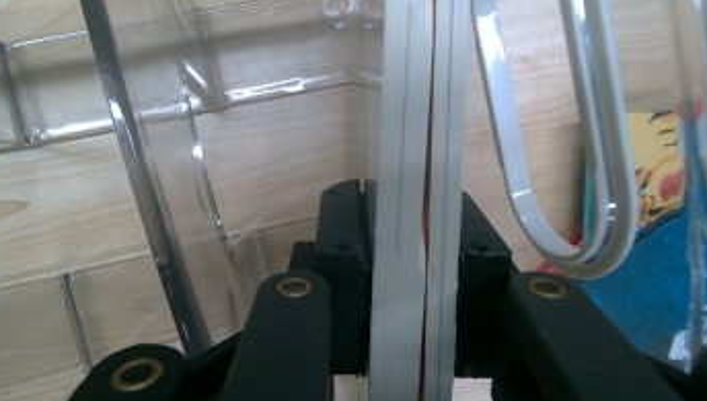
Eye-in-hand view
Does the spot at 331,198 or the thin book located at 412,171 sit farther from the camera?
=> the spot at 331,198
camera distance: the spot at 543,350 less than the spot at 249,274? (Y/N)
=> Y
Given the spot at 481,362 and the spot at 307,118, return the one closer to the camera.
=> the spot at 481,362
How far does the spot at 25,290 lie from the point of view of this shot in cm? Round it. Spell it out.
=> nineteen centimetres
Estimate the distance that separates the thin book located at 412,171 and the spot at 151,260. Report lengths in cm. Round it. Spell it out.
=> sixteen centimetres
What is the depth value of the spot at 151,260 in cm? Round it. Spell it out.
=> nineteen centimetres
